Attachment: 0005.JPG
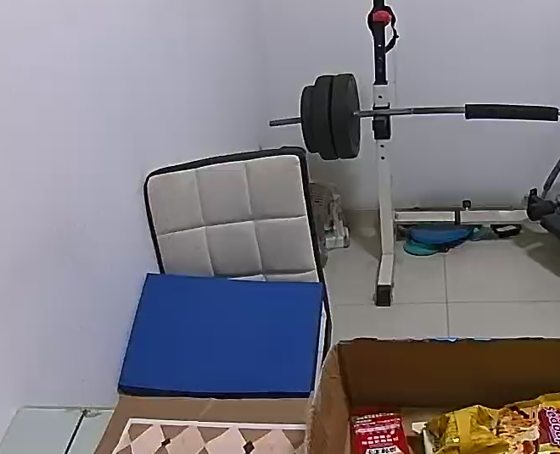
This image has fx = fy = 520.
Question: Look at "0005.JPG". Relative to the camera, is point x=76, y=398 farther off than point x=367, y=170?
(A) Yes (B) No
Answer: (B)

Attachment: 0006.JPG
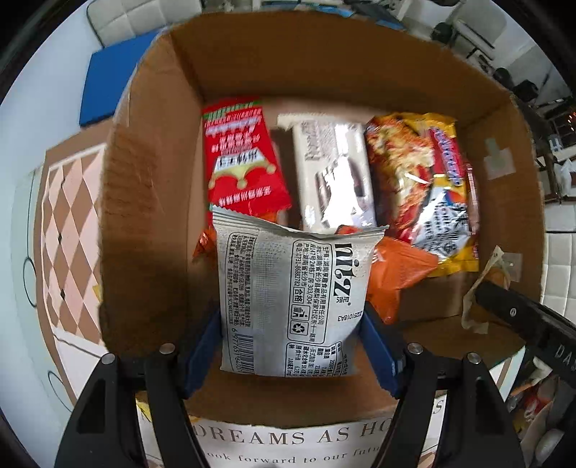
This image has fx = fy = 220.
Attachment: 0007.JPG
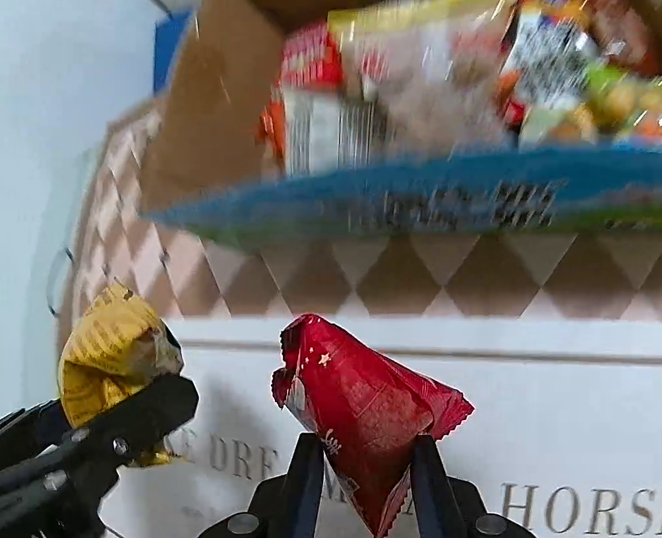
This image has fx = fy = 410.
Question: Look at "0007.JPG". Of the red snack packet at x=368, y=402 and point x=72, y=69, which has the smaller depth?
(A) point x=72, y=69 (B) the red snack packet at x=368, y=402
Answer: (B)

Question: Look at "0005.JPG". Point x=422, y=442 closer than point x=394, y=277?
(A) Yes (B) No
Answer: (A)

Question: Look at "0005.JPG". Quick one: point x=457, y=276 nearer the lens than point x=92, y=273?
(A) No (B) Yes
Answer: (A)

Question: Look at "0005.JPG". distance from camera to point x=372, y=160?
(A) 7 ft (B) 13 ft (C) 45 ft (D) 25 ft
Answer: (A)

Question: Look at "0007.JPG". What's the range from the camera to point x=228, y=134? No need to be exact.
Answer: 1 ft

